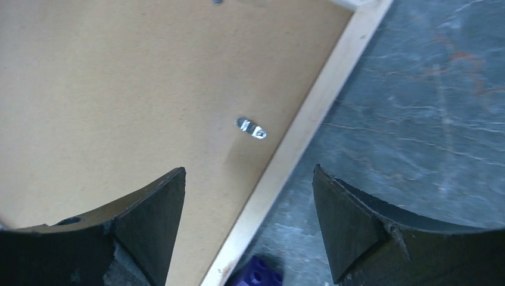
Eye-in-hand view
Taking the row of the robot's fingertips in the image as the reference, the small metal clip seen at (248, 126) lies above it.
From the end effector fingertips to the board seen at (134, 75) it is 12 centimetres.
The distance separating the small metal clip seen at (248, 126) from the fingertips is 4 centimetres.
